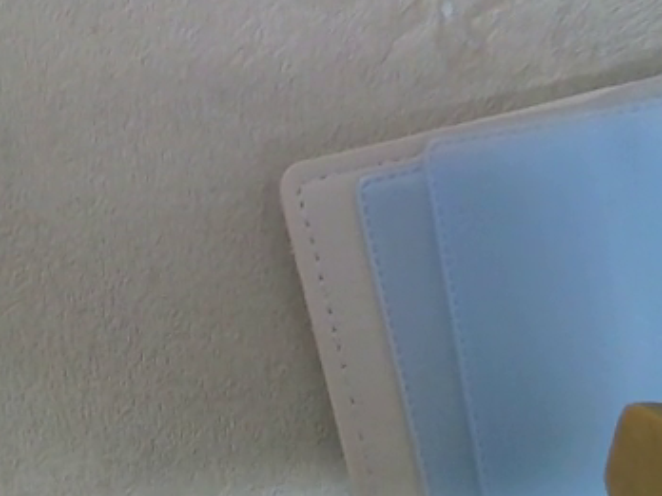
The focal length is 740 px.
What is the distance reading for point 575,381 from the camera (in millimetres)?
132

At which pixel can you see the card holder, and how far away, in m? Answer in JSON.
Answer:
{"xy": [577, 350], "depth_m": 0.132}

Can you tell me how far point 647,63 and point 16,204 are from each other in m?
0.113

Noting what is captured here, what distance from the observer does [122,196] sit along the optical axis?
0.129m

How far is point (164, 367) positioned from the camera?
5.17 inches

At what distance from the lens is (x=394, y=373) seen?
133mm

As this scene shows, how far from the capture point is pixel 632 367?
0.133 metres

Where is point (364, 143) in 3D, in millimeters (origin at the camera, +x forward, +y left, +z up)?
(131, -6, 18)

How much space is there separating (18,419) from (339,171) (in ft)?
0.239

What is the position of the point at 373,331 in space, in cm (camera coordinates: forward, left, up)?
(13.2, -0.7, -1.4)

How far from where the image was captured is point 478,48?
0.131 m

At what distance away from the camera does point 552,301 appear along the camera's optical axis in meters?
0.132

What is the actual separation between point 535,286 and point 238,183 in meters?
0.053

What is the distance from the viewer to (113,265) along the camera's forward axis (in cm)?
13.0

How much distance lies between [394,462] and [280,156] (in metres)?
0.056
